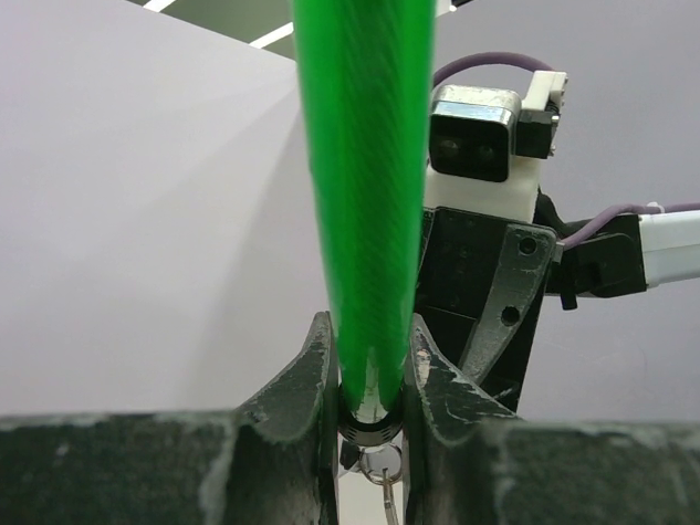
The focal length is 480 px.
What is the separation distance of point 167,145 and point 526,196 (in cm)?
71.4

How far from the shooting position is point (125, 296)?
0.75 metres

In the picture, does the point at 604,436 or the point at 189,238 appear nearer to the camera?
the point at 604,436

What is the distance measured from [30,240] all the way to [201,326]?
289 millimetres

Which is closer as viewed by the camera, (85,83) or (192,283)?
(85,83)

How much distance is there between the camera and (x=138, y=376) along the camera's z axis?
0.76m

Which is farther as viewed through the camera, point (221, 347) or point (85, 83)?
point (221, 347)

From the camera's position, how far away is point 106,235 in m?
0.73

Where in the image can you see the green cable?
(365,164)

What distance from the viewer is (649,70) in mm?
713

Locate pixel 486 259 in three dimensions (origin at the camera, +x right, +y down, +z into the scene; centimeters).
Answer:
(6.7, -0.2, 23.1)

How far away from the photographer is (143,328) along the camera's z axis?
769 millimetres

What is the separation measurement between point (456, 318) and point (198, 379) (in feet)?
2.29

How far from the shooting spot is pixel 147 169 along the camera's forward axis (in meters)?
0.79

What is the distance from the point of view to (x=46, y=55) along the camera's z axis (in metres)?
0.68

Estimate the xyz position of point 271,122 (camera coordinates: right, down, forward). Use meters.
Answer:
(-0.160, -0.289, 0.995)

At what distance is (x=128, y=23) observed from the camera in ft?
2.52

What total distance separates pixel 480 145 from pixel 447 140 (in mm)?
16
